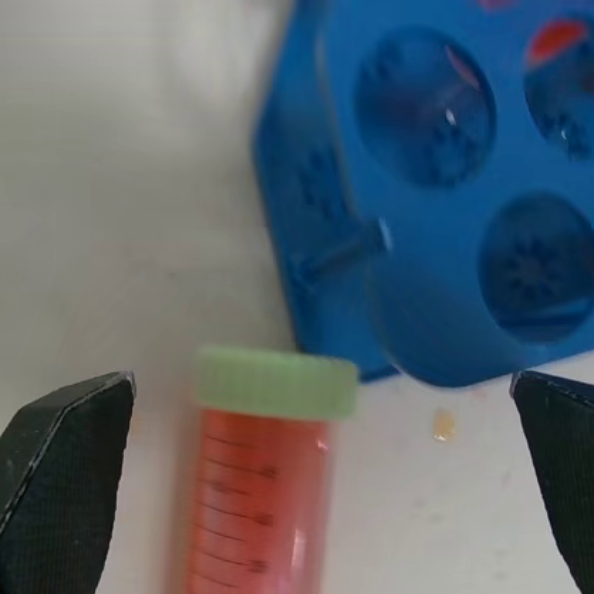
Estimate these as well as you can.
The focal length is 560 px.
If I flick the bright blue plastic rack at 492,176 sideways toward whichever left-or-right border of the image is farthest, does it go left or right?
Left.
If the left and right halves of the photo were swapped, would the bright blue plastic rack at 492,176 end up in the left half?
Yes.
